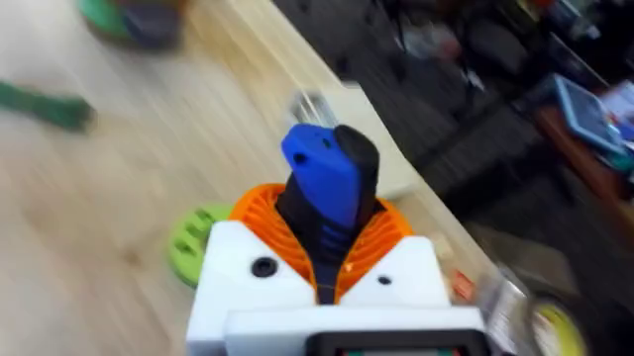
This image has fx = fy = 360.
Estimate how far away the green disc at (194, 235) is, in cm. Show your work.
Physical size ~ 7.1 cm
Edges: (176, 274), (208, 206)
Size in pixels = sqrt((208 - 176)**2 + (274 - 206)**2) = 75 px
Depth = focal length * physical size / size in pixels = 360 * 7.1 / 75 = 34.1 cm
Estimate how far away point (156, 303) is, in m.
0.32
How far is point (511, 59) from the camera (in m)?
2.13
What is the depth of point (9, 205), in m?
0.31
